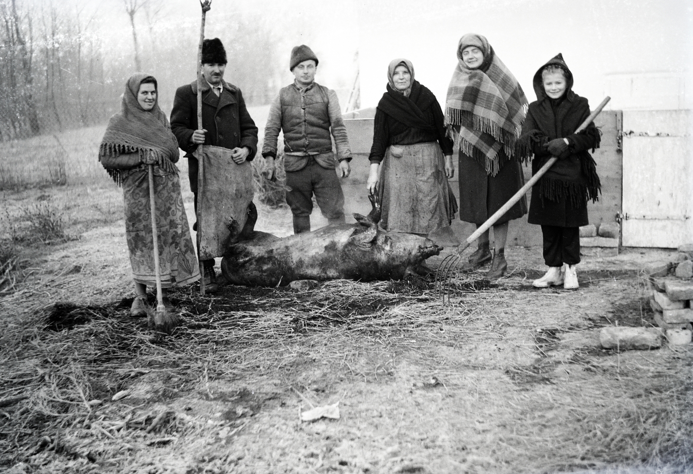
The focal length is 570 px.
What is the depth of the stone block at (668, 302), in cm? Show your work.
Edge pixels: (652, 295), (684, 308)
True span ≈ 19.0 cm
Span in the image = √((684 - 652)² + (308 - 295)²) = 35 px
Depth = focal length · true span / span in the image = 570 · 19.0 / 35 = 309.4 cm
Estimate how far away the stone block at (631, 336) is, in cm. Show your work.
Edge pixels: (599, 338), (662, 338)
True span ≈ 34.2 cm
Span in the image = 662 - 599 = 63 px
Depth = focal length · true span / span in the image = 570 · 34.2 / 63 = 309.4 cm
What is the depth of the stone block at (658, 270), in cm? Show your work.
Edge pixels: (643, 269), (672, 268)
True span ≈ 17.6 cm
Span in the image = √((672 - 643)² + (269 - 268)²) = 29 px
Depth = focal length · true span / span in the image = 570 · 17.6 / 29 = 345.9 cm
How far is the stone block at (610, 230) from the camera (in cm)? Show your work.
Edge pixels: (597, 230), (619, 230)
True span ≈ 21.7 cm
Span in the image = 619 - 597 = 22 px
Depth = focal length · true span / span in the image = 570 · 21.7 / 22 = 562.2 cm
